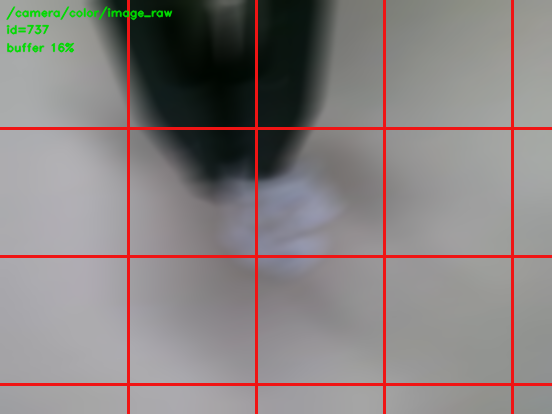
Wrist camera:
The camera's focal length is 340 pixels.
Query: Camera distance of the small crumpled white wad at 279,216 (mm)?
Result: roughly 87 mm
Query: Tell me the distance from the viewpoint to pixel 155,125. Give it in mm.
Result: roughly 65 mm
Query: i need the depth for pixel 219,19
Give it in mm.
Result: roughly 68 mm
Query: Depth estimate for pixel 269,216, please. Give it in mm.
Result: roughly 86 mm
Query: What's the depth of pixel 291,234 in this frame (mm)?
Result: roughly 95 mm
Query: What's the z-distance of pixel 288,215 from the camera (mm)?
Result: roughly 88 mm
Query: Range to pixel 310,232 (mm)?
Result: roughly 111 mm
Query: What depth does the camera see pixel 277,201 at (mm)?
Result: roughly 83 mm
